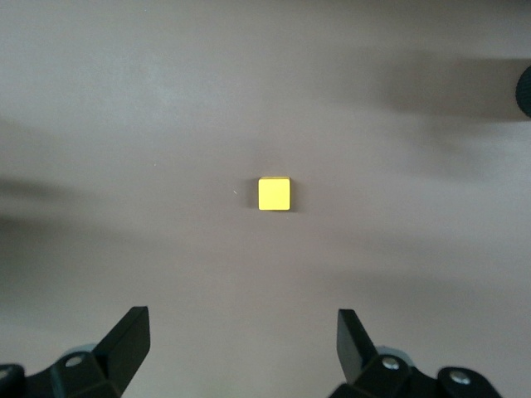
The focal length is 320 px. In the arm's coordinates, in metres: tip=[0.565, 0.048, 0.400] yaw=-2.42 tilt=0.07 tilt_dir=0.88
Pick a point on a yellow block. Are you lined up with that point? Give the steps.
Yellow block: at (274, 188)
Where the gripper would land: (274, 209)
Error right in the picture ≈ 0.000 m
Error up in the picture ≈ 0.033 m
Picture right, in the arm's axes = (cos(yaw), sin(yaw)) = (cos(-2.42), sin(-2.42)) = (-0.751, -0.661)
Picture up, in the arm's axes = (-sin(yaw), cos(yaw)) = (0.661, -0.751)
Move = error right * picture right + error up * picture up = 0.000 * (-0.751, -0.661) + 0.033 * (0.661, -0.751) = (0.022, -0.025) m
Target = tip + move = (0.565, 0.048) + (0.022, -0.025) = (0.587, 0.023) m
Distance to move = sqrt(0.022^2 + (-0.025)^2) = 0.033 m
Lined up (within 0.02 m)? 0.033 >= 0.02, so no
